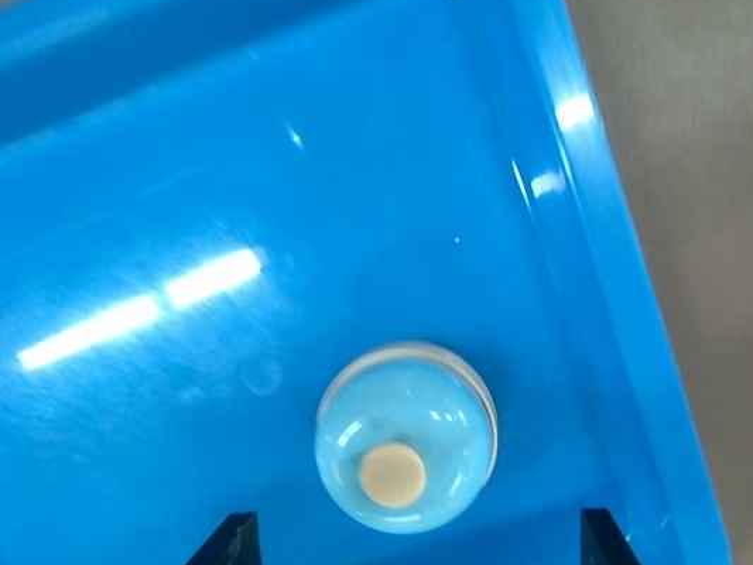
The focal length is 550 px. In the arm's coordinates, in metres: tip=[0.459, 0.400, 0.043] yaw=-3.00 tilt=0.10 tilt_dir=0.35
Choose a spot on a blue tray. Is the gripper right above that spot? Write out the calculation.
Blue tray: pixel (384, 136)
Spot straight below the gripper: (421, 512)
Gap right in the image ≈ -0.016 m
Gap up in the image ≈ 0.119 m
Image right, in the arm's axes = (cos(yaw), sin(yaw)) = (cos(-3.00), sin(-3.00)) = (-0.990, -0.141)
Image up, in the arm's axes = (-sin(yaw), cos(yaw)) = (0.141, -0.990)
Move = gap right · image right + gap up · image up = -0.016 · (-0.990, -0.141) + 0.119 · (0.141, -0.990) = (0.033, -0.116) m
Target = tip + move = (0.459, 0.400) + (0.033, -0.116) = (0.492, 0.284) m
Length of the move = √(0.033² + (-0.116)²) = 0.121 m
Lined up (within 0.02 m)? 0.121 ≥ 0.02, so no
